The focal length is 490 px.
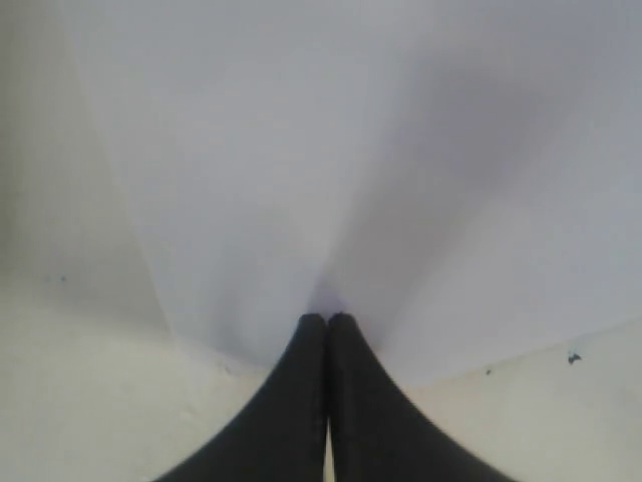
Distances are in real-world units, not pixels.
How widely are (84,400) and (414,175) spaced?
9.8 cm

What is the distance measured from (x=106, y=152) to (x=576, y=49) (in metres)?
0.112

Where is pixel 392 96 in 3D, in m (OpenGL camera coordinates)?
(0.017, 0.029, -0.117)

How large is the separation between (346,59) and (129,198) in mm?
60

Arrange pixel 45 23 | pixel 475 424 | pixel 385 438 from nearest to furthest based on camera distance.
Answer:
pixel 385 438 < pixel 45 23 < pixel 475 424

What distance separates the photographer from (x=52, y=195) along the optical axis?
0.115 m

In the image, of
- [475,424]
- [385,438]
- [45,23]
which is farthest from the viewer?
[475,424]

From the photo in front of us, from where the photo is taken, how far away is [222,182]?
11.7cm

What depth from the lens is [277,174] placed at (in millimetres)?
118

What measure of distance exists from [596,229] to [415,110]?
0.180 ft

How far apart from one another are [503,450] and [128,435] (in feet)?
0.318

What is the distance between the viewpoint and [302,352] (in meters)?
0.095

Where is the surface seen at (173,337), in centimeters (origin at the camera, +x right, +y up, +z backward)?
(-3.6, -2.9, -12.2)

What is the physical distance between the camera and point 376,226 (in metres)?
0.121

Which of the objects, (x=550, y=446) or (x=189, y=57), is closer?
(x=189, y=57)

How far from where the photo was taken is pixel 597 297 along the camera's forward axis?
0.128m

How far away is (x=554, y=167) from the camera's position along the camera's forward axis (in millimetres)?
122

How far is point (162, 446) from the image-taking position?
0.126 meters

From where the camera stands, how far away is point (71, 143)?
113 mm

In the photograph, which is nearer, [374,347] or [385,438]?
[385,438]

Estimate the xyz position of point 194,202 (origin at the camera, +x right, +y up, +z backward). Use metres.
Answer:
(-0.030, 0.004, -0.117)

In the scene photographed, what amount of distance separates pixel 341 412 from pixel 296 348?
2.1 cm

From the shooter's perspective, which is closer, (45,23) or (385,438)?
(385,438)
